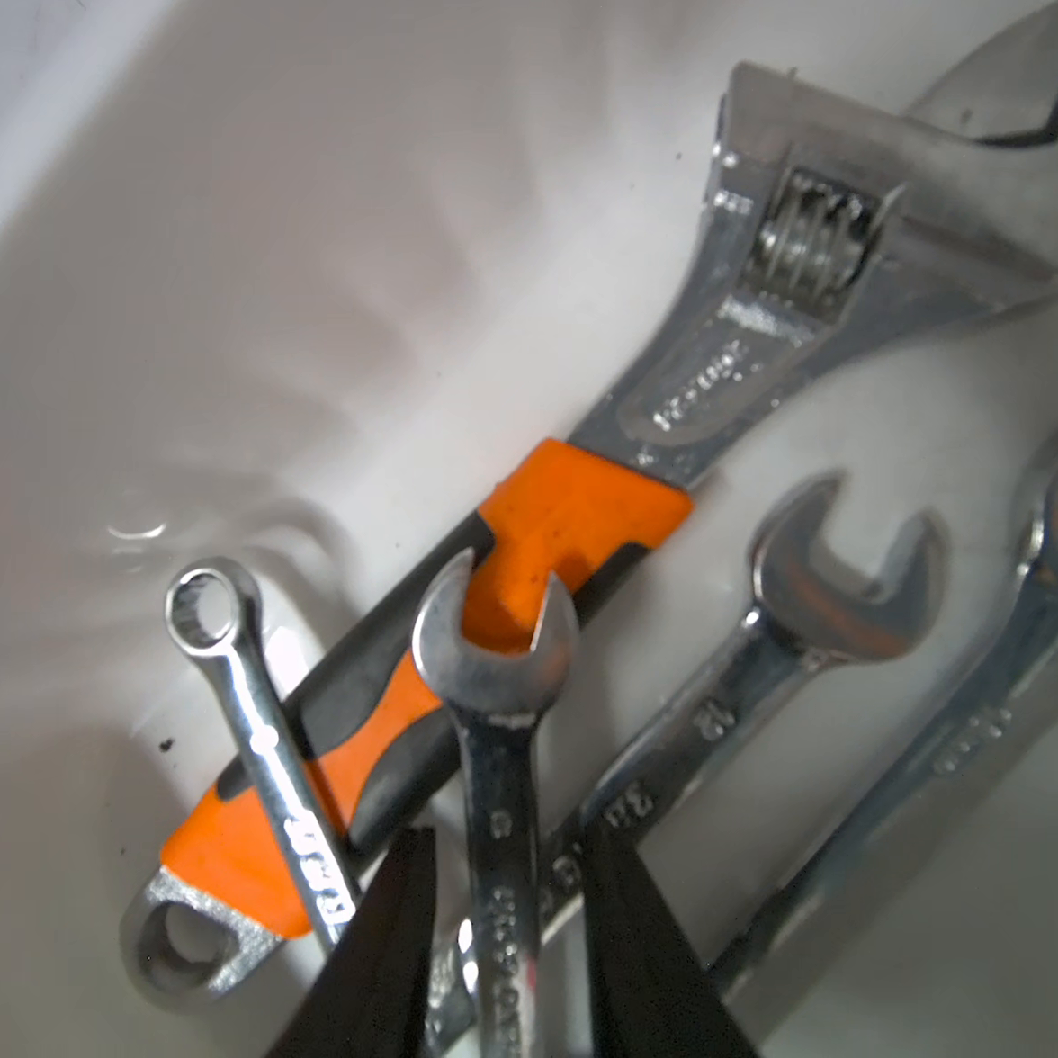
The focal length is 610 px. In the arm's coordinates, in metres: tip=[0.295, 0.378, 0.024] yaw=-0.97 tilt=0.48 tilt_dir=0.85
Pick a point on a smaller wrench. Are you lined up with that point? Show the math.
Smaller wrench: at (497, 692)
Spot straight below the gripper: (503, 860)
Gap right in the image ≈ 0.000 m
Gap up in the image ≈ 0.028 m
Image right, in the arm's axes = (cos(yaw), sin(yaw)) = (cos(-0.97), sin(-0.97)) = (0.565, -0.825)
Image up, in the arm's axes = (-sin(yaw), cos(yaw)) = (0.825, 0.565)
Move = gap right · image right + gap up · image up = 0.000 · (0.565, -0.825) + 0.028 · (0.825, 0.565) = (0.023, 0.016) m
Goal = tip + move = (0.295, 0.378) + (0.023, 0.016) = (0.318, 0.394) m
Distance to move = √(0.023² + 0.016²) = 0.028 m
Lined up (within 0.02 m)? 0.028 ≥ 0.02, so no
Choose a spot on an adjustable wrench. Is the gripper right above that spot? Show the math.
Adjustable wrench: at (887, 228)
Spot straight below the gripper: (503, 860)
Gap right in the image ≈ 0.053 m
Gap up in the image ≈ 0.088 m
Image right, in the arm's axes = (cos(yaw), sin(yaw)) = (cos(-0.97), sin(-0.97)) = (0.565, -0.825)
Image up, in the arm's axes = (-sin(yaw), cos(yaw)) = (0.825, 0.565)
Move = gap right · image right + gap up · image up = 0.053 · (0.565, -0.825) + 0.088 · (0.825, 0.565) = (0.103, 0.006) m
Goal = tip + move = (0.295, 0.378) + (0.103, 0.006) = (0.398, 0.384) m
Distance to move = √(0.103² + 0.006²) = 0.103 m
Lined up (within 0.02 m)? 0.103 ≥ 0.02, so no
